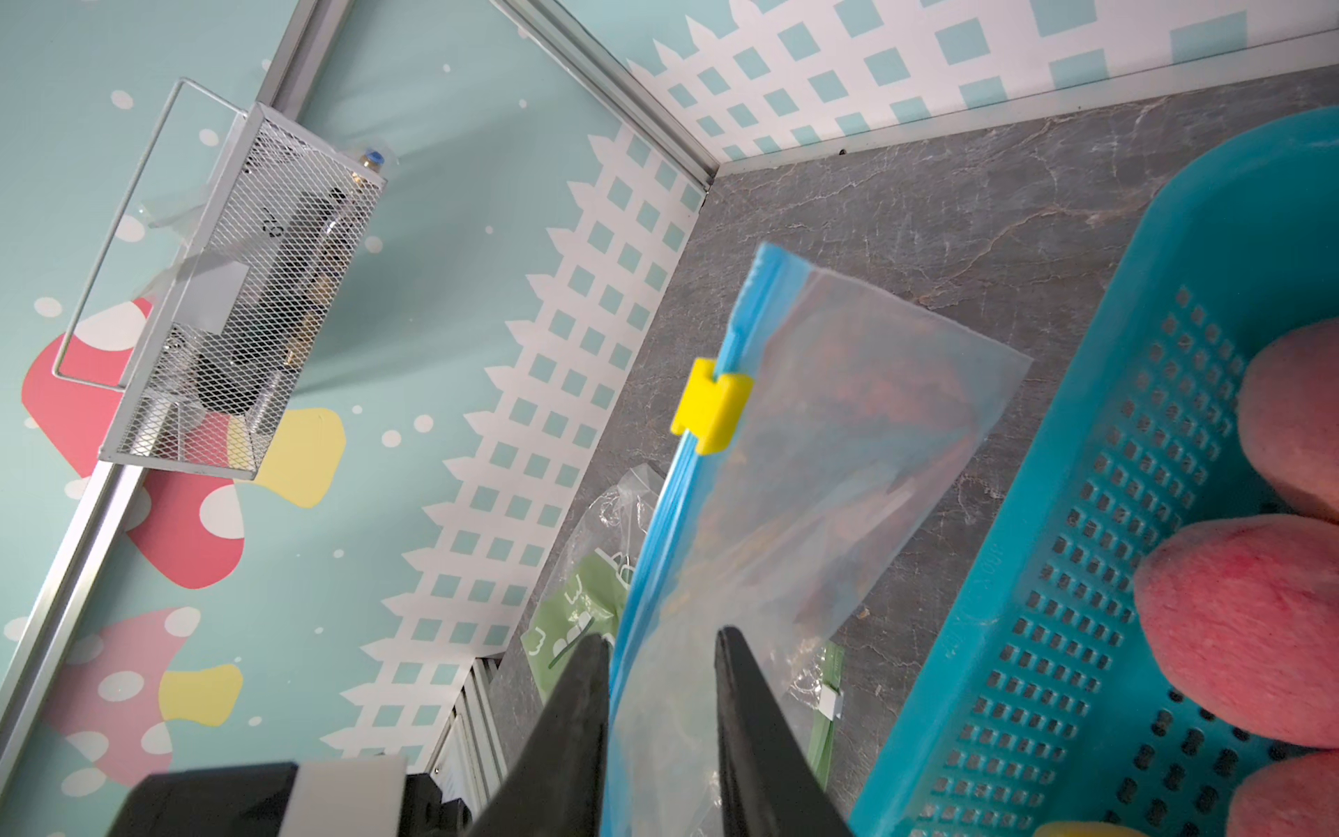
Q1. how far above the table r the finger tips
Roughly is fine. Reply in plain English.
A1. The tips are 244 millimeters up.

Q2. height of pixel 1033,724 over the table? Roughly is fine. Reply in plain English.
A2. Its height is 49 millimeters.

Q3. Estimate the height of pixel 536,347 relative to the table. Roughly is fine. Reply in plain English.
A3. It's 101 millimeters up.

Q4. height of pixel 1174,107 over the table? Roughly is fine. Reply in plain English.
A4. It's 0 millimeters up.

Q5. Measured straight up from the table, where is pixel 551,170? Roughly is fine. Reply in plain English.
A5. Its height is 172 millimeters.

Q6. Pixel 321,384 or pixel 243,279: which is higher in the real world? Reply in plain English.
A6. Pixel 243,279 is higher.

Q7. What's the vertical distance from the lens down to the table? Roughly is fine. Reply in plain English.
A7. The camera is at 318 millimeters.

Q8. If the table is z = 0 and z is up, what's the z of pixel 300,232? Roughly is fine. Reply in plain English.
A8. It's 353 millimeters up.

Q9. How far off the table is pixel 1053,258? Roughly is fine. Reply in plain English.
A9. It's 0 millimeters up.

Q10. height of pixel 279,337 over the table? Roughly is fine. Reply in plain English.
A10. Its height is 339 millimeters.

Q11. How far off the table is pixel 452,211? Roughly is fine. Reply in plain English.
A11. It's 251 millimeters up.

